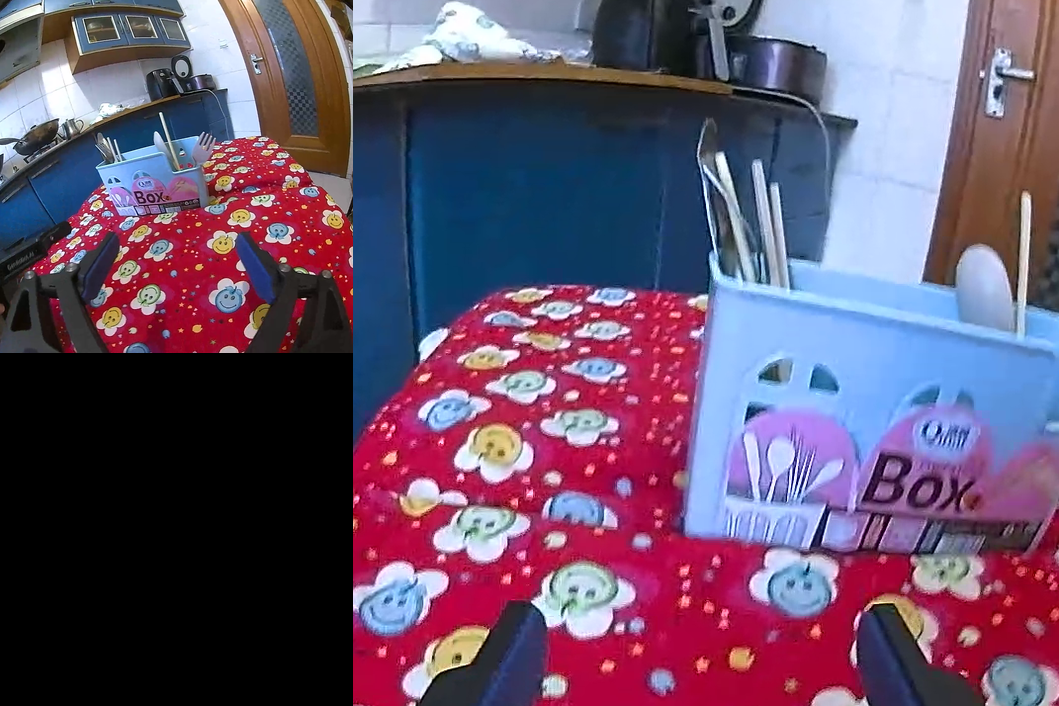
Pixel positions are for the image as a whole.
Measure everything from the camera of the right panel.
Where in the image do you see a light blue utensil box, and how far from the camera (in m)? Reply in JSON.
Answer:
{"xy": [880, 433], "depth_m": 0.233}

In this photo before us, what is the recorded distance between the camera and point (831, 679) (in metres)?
0.188

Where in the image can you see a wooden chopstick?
[1021, 263]

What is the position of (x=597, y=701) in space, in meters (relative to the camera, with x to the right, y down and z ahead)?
(-0.035, 0.110, 0.171)

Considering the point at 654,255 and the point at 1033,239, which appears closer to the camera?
the point at 654,255

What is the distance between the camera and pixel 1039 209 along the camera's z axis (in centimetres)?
130.6

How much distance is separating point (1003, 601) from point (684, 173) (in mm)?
902

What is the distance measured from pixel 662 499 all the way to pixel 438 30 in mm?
706

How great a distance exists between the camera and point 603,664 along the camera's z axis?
185 mm

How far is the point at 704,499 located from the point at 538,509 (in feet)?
0.270

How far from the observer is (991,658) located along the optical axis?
197 mm

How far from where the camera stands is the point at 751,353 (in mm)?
228

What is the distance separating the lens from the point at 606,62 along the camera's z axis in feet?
3.858

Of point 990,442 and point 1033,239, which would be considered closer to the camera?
point 990,442

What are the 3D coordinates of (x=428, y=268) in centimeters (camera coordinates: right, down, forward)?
(-31.1, -10.5, 64.1)

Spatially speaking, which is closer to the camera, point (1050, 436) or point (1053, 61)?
point (1050, 436)

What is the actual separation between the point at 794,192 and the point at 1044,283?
0.658 meters

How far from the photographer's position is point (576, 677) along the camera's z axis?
178 mm

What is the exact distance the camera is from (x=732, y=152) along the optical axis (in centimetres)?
111.7
